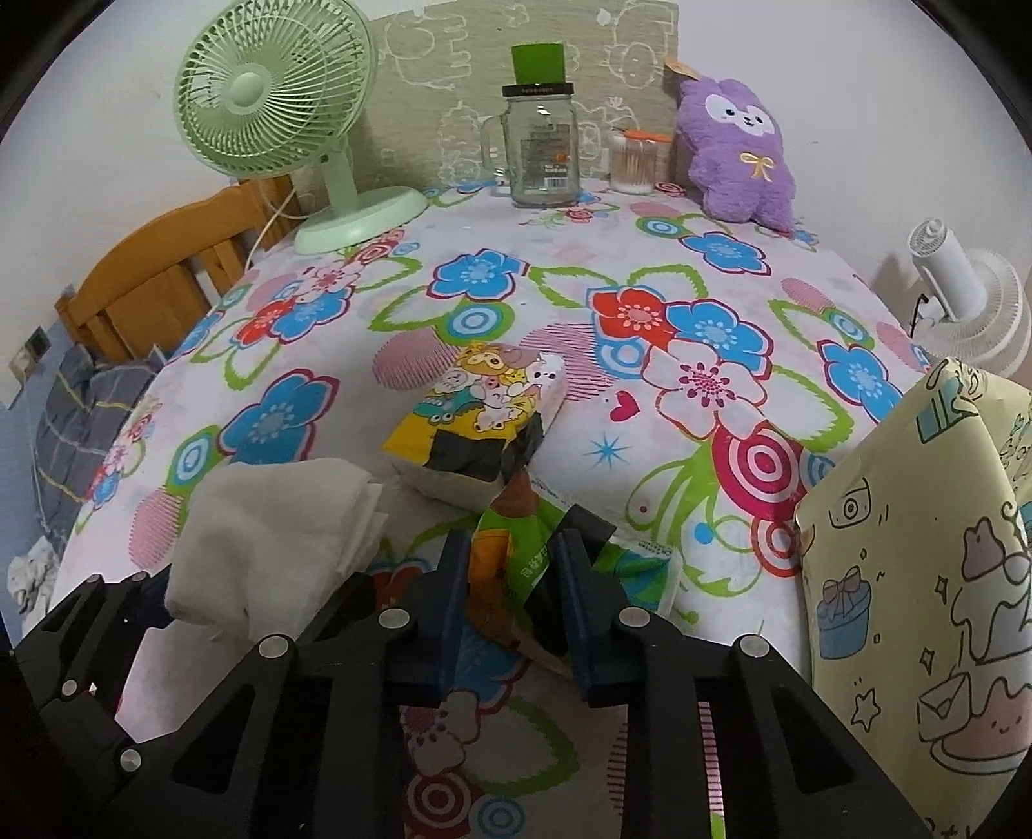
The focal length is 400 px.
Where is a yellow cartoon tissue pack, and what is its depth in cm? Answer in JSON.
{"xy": [482, 421], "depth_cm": 15.5}
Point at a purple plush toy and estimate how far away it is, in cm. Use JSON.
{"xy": [740, 170], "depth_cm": 29.3}
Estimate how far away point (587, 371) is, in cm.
20.0
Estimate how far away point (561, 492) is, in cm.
15.8
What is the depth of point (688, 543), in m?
0.138
